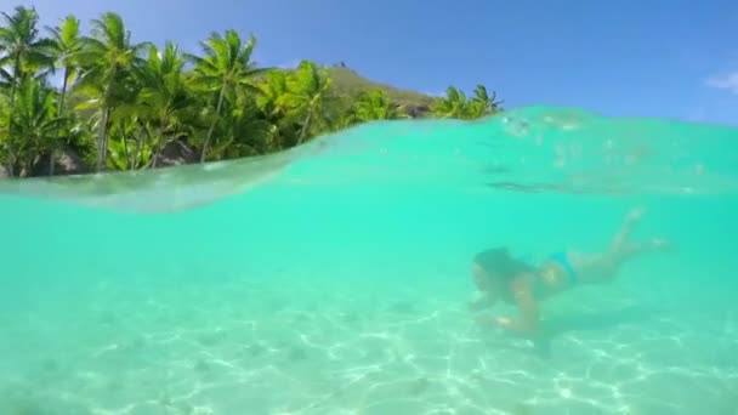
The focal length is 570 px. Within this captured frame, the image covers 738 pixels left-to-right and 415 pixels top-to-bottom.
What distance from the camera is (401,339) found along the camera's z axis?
354 inches

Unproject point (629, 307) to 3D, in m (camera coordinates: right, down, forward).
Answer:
(5.54, 2.13, 12.09)

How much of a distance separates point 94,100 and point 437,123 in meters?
20.7

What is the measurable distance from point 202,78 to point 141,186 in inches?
514

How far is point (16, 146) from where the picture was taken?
29031 millimetres

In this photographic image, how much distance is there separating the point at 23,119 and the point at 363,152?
19488 mm

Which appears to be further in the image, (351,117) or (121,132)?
(351,117)

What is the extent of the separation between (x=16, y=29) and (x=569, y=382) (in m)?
34.5

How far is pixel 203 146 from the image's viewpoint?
3083cm

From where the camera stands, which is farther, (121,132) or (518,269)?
(121,132)

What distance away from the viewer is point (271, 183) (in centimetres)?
2122

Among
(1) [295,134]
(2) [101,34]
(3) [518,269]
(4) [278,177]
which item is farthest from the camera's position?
(1) [295,134]

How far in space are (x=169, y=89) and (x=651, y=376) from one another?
82.2ft

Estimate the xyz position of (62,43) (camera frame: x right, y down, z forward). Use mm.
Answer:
(-17420, -9348, 32281)

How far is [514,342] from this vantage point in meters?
8.60

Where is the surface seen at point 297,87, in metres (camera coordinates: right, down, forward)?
(-4.09, -6.89, 32.72)

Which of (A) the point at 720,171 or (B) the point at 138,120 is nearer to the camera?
(A) the point at 720,171

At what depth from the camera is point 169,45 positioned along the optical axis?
94.2 ft

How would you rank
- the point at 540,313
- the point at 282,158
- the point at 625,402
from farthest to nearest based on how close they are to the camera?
the point at 282,158
the point at 540,313
the point at 625,402

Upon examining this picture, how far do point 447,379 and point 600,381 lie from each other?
1.98 metres

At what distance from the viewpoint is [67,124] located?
2934 centimetres

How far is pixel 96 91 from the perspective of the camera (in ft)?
91.0

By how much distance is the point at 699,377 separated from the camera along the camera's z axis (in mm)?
7613
